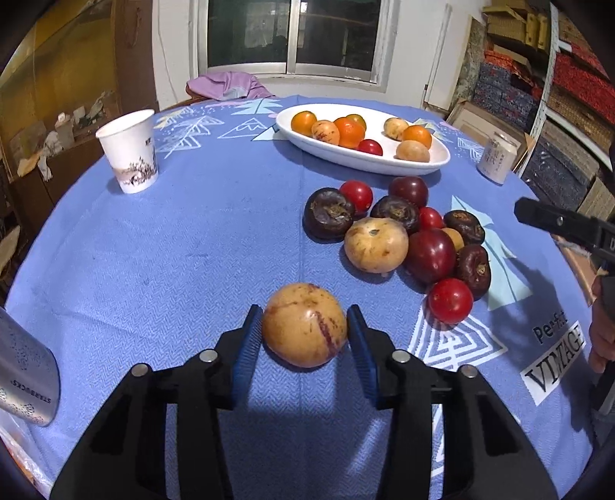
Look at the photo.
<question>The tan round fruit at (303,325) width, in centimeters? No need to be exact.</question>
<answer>4</answer>
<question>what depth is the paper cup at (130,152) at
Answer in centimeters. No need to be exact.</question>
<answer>18</answer>
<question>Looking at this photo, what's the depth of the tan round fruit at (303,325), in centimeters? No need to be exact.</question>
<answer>10</answer>
